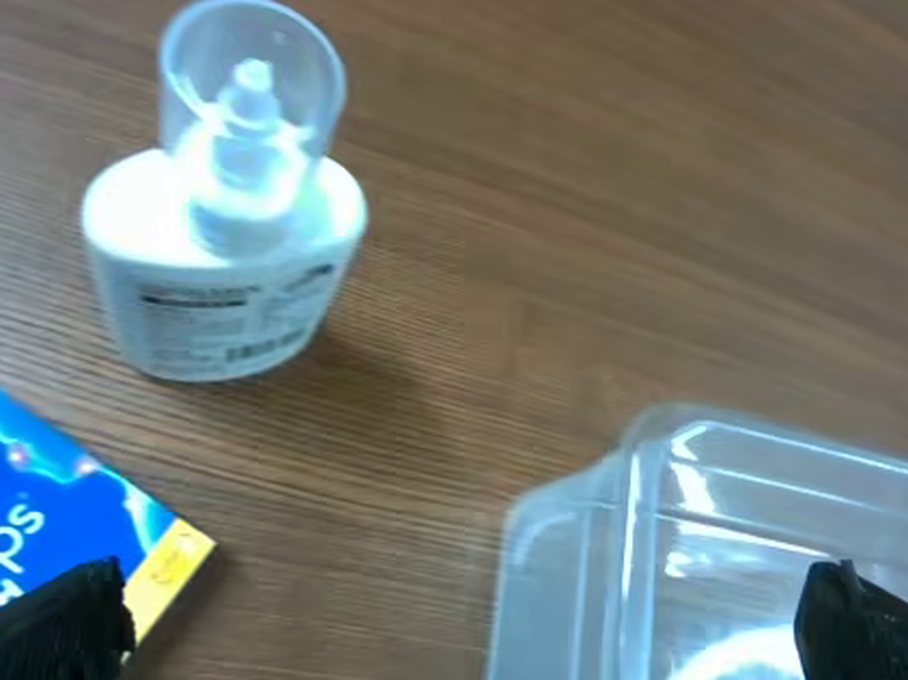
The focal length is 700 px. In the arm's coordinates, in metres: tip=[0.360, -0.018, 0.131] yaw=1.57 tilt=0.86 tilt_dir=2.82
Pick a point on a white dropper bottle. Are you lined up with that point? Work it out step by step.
White dropper bottle: pixel (222, 216)
Where the gripper would land if lowered straight down: (307, 596)
Error right in the picture ≈ -0.038 m
Error up in the picture ≈ 0.070 m
Picture right, in the arm's axes = (cos(yaw), sin(yaw)) = (cos(1.57), sin(1.57)) = (0.001, 1.000)
Picture up, in the arm's axes = (-sin(yaw), cos(yaw)) = (-1.000, 0.001)
Move = error right × picture right + error up × picture up = -0.038 × (0.001, 1.000) + 0.070 × (-1.000, 0.001) = (-0.070, -0.038) m
Goal = tip + move = (0.360, -0.018) + (-0.070, -0.038) = (0.290, -0.056) m
Distance to move = √((-0.070)² + (-0.038)²) = 0.080 m
Lined up (within 0.02 m)? 0.080 ≥ 0.02, so no
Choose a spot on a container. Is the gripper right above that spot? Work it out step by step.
Container: pixel (620, 543)
Where the gripper would land if lowered straight down: (307, 596)
Error right in the picture ≈ 0.058 m
Error up in the picture ≈ 0.012 m
Picture right, in the arm's axes = (cos(yaw), sin(yaw)) = (cos(1.57), sin(1.57)) = (0.001, 1.000)
Picture up, in the arm's axes = (-sin(yaw), cos(yaw)) = (-1.000, 0.001)
Move = error right × picture right + error up × picture up = 0.058 × (0.001, 1.000) + 0.012 × (-1.000, 0.001) = (-0.012, 0.058) m
Goal = tip + move = (0.360, -0.018) + (-0.012, 0.058) = (0.348, 0.040) m
Distance to move = √((-0.012)² + 0.058²) = 0.059 m
Lined up (within 0.02 m)? 0.059 ≥ 0.02, so no
